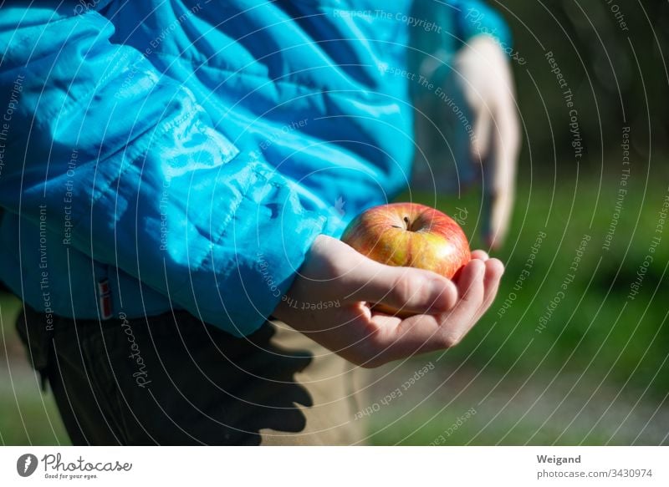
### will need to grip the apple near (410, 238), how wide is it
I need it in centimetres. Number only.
7.2

